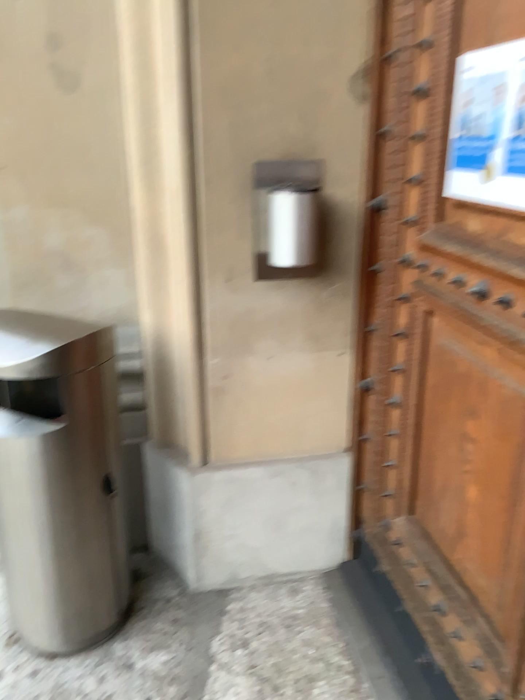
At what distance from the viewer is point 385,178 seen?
5.29 ft

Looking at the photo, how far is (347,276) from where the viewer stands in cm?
184

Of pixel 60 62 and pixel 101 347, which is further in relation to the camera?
pixel 60 62

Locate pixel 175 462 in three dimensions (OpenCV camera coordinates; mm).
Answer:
(-302, 419, 2031)

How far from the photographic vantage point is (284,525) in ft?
6.82

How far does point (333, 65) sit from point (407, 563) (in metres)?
1.42

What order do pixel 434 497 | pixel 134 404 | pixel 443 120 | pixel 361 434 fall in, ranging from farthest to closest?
pixel 134 404, pixel 361 434, pixel 434 497, pixel 443 120

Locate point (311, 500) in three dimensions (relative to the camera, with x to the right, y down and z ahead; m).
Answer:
(0.18, 0.56, 2.07)

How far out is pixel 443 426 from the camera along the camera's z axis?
1.45 metres

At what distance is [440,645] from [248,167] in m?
1.39

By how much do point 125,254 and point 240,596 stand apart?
128 centimetres

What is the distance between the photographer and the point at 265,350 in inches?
74.0

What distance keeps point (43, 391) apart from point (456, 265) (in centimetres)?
134

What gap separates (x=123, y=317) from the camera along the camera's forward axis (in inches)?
83.7

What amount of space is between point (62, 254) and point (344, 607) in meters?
1.55

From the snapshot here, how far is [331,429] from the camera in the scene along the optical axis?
6.61 feet

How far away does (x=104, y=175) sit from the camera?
196 centimetres

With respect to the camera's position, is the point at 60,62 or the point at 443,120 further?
the point at 60,62

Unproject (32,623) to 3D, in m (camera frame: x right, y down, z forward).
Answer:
(-0.72, 0.89, 1.83)

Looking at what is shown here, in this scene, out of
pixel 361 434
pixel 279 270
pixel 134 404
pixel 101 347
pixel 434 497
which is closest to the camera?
pixel 434 497

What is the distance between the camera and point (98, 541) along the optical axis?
69.4 inches

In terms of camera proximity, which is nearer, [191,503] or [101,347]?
[101,347]

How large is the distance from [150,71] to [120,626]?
1.74 meters
